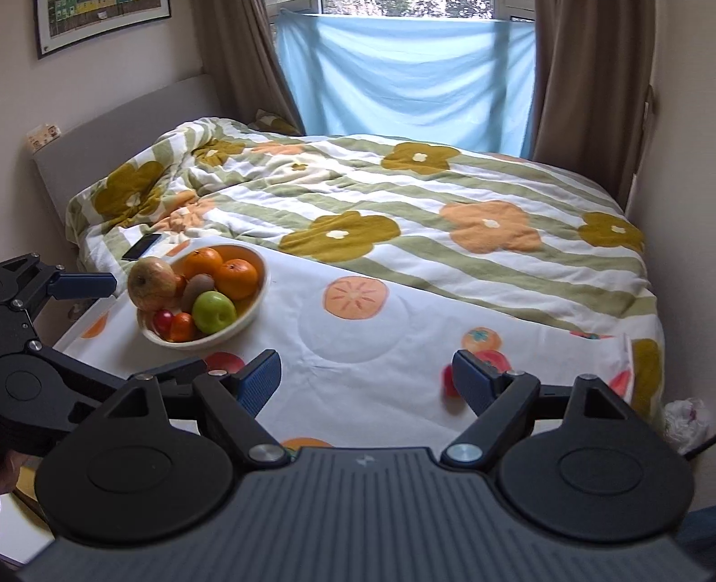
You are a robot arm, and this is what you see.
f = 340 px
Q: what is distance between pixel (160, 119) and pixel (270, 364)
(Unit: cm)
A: approximately 165.5 cm
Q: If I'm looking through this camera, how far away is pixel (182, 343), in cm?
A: approximately 34.8 cm
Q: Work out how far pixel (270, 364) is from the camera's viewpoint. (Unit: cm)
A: approximately 11.9 cm
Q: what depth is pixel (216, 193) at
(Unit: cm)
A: approximately 112.6 cm
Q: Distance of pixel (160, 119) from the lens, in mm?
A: approximately 1233 mm
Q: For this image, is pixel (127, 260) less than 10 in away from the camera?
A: no
